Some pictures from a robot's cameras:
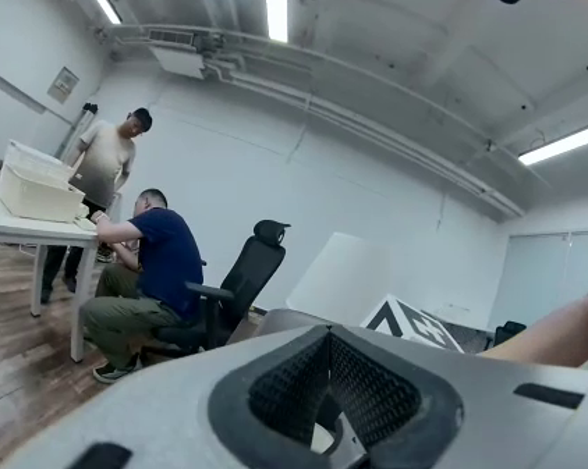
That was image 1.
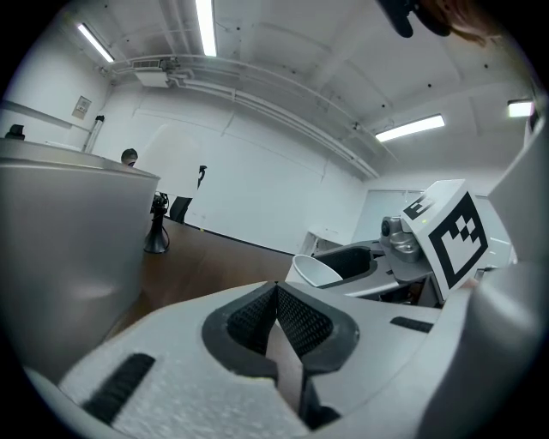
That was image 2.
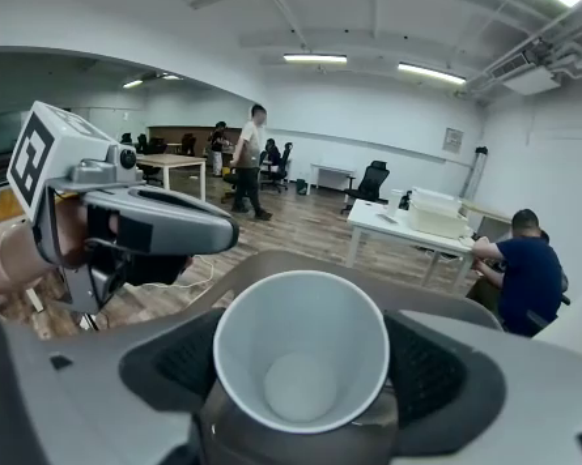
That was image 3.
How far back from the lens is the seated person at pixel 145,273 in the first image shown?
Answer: 0.97 m
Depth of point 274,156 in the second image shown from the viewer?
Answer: 2.64 m
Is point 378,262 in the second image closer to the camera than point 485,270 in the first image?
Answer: Yes
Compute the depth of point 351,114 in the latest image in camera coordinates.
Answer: 4.10 m
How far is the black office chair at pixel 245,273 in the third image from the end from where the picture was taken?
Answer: 1.34 m
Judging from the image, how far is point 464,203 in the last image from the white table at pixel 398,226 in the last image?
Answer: 2.70 m
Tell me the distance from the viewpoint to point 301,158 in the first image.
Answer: 2.83 m
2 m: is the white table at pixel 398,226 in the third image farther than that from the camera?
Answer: No
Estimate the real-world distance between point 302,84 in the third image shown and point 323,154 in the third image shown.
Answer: 1.92 m
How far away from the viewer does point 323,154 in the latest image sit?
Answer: 4.73 m
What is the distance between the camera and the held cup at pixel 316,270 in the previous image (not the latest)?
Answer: 0.17 m
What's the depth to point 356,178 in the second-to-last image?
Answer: 3.21 m
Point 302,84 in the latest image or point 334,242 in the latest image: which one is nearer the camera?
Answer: Point 334,242 in the latest image
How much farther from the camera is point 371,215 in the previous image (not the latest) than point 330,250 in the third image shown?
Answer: 0.41 m
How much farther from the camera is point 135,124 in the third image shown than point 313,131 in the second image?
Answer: 2.71 m
